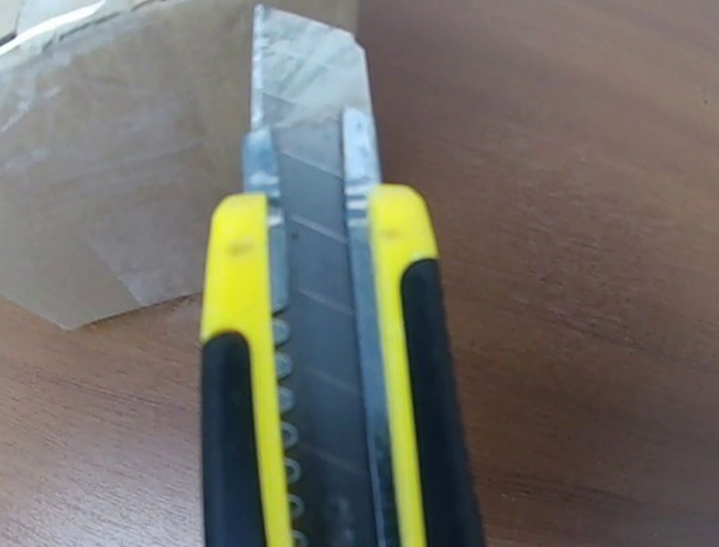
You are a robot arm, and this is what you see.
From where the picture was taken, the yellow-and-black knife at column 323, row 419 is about 69 millimetres away.
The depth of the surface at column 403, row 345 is 65 millimetres.
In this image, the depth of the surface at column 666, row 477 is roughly 217 millimetres.
